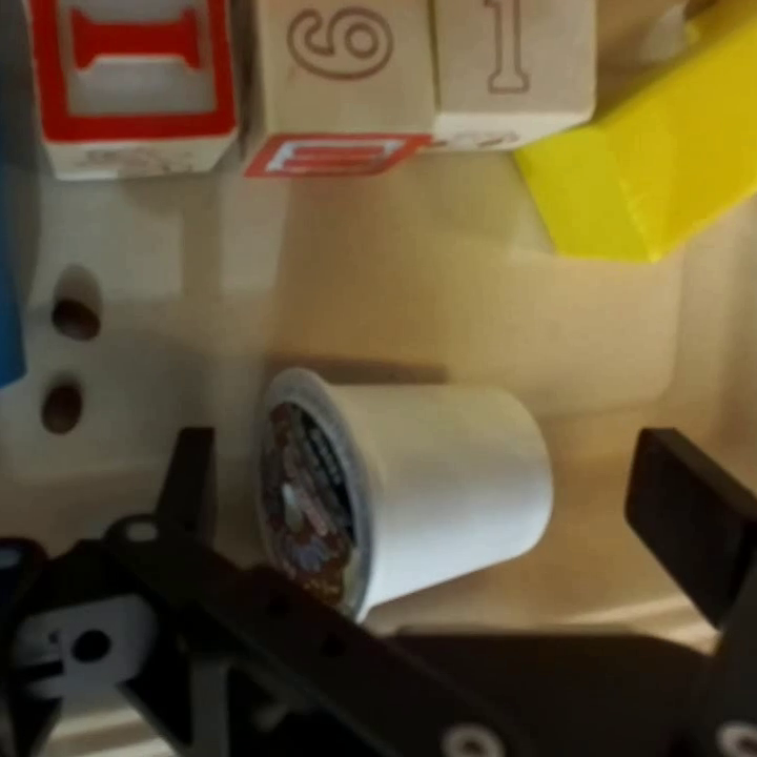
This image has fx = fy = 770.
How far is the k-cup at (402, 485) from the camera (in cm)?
13.9
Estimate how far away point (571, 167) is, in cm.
15.2
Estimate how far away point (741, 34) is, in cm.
14.3
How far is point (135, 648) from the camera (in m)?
0.117
